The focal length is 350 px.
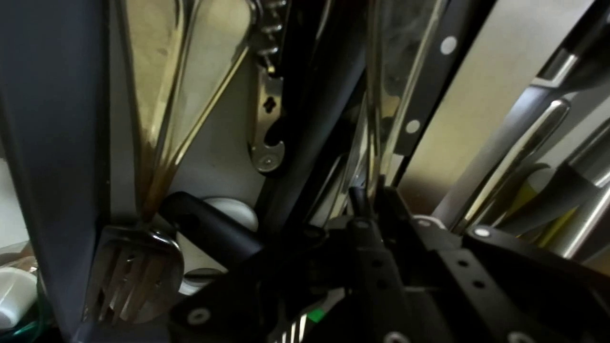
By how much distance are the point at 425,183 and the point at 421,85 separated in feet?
0.210

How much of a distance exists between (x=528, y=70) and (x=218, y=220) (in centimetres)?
16.5

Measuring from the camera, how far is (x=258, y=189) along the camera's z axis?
212mm

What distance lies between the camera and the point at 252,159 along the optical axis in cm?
17.6

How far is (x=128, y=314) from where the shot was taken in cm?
23.3

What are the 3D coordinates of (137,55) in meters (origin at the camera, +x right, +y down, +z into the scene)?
(-0.066, -0.046, 0.136)

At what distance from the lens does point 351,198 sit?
157 mm

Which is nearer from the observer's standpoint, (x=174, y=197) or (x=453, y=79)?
(x=453, y=79)

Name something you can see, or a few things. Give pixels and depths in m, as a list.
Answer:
- metal handle (374, 133): 0.148 m
- fork (134, 277): 0.218 m

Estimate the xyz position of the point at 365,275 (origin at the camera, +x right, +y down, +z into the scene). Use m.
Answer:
(0.015, 0.027, 0.092)

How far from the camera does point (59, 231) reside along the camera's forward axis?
0.539ft

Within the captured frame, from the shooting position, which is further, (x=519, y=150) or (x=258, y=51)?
(x=519, y=150)

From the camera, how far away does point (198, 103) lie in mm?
157

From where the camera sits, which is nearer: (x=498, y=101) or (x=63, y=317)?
(x=498, y=101)

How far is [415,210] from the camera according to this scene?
0.215 m

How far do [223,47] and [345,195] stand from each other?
0.317 ft

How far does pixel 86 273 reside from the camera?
207mm

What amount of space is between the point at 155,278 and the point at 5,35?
16.3 cm
